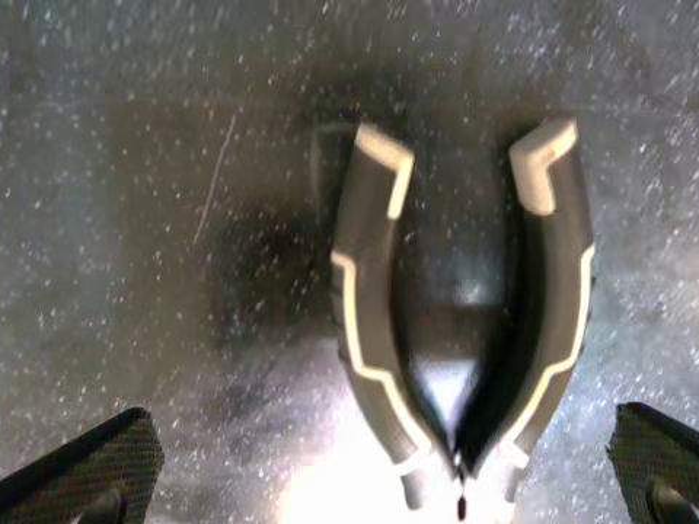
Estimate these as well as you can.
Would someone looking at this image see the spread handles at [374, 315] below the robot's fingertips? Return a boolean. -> False.
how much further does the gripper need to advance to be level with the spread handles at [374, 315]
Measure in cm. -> 1.4 cm.
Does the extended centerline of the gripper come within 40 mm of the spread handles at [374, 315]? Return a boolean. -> True
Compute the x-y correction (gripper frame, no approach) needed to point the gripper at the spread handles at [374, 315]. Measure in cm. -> Left: 0.1 cm, up: 2.1 cm.
